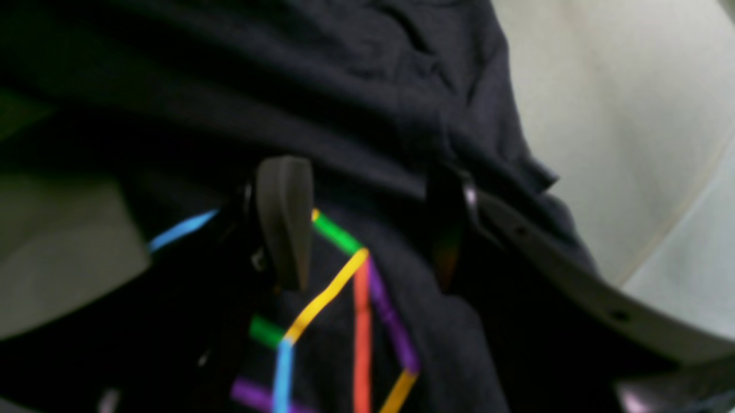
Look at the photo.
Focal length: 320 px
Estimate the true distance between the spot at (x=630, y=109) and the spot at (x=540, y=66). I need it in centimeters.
The distance is about 7.2 centimeters.
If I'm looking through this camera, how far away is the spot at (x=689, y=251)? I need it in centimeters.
I'd estimate 20.5 centimeters.
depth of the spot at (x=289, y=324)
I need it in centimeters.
I'd say 15.8 centimeters.
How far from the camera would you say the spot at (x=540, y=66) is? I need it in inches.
Estimated at 8.7 inches.
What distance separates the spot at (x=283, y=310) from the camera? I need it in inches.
Around 6.3 inches.
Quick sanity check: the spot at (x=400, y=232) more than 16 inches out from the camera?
No
